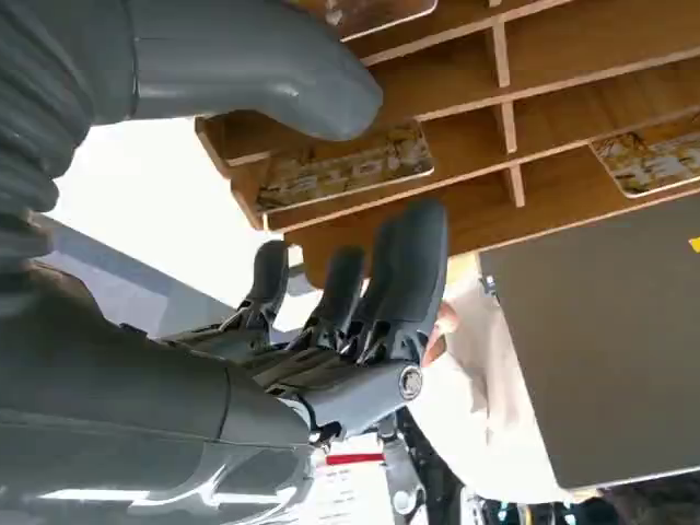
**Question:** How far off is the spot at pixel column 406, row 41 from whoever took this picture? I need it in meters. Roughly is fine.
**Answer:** Approximately 0.13 m.

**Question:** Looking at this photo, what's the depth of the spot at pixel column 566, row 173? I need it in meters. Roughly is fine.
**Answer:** Approximately 0.20 m.

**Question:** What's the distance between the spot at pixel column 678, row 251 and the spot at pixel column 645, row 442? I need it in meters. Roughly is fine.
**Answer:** Approximately 0.15 m.

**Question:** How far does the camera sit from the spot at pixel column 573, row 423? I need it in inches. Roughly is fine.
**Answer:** Approximately 12 in.

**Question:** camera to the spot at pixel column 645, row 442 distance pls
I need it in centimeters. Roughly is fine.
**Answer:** Approximately 27 cm.

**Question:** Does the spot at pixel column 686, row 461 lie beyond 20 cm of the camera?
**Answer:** Yep.

